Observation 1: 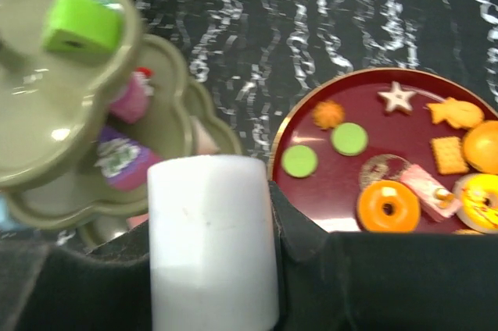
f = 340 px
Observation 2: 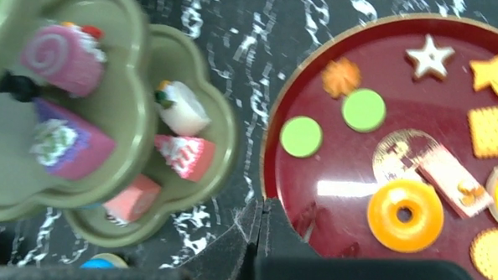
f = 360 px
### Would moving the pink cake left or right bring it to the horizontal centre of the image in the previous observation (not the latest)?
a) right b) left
b

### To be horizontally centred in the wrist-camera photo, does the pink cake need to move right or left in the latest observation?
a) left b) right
b

